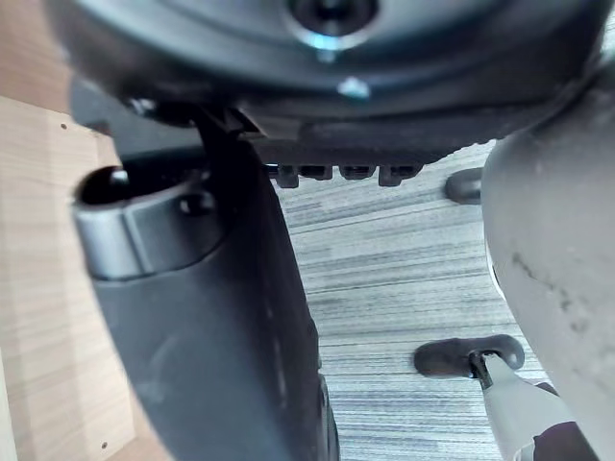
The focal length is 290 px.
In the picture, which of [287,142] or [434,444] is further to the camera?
[434,444]

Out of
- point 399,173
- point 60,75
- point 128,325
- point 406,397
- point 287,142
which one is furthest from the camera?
point 406,397

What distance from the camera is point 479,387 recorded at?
52.3 centimetres

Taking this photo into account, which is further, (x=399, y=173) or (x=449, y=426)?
(x=449, y=426)

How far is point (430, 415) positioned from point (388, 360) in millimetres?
122

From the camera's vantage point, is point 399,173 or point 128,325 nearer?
point 128,325

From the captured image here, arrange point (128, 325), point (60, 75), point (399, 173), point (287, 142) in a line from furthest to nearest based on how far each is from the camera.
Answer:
point (60, 75) > point (399, 173) > point (287, 142) > point (128, 325)

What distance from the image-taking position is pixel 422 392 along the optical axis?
557mm

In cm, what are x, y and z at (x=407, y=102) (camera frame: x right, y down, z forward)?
(1.7, -2.3, 5.2)

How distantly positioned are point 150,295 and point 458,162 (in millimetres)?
564

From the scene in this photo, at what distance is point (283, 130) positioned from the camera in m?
0.061

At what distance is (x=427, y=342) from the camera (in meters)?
0.549

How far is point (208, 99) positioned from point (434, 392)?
0.643 m

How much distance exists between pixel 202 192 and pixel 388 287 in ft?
1.832

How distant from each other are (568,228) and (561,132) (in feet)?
0.070

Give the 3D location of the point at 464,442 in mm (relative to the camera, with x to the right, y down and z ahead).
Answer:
(279, 384, 537)

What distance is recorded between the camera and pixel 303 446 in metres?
0.070

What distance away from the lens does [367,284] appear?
58.2 centimetres

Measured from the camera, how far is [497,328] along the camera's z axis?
50.8 centimetres

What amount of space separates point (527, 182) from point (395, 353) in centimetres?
56.2

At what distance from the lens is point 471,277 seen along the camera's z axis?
20.38 inches

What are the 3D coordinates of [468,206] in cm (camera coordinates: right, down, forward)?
(27.3, -4.9, 51.4)

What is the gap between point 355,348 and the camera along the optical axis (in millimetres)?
597
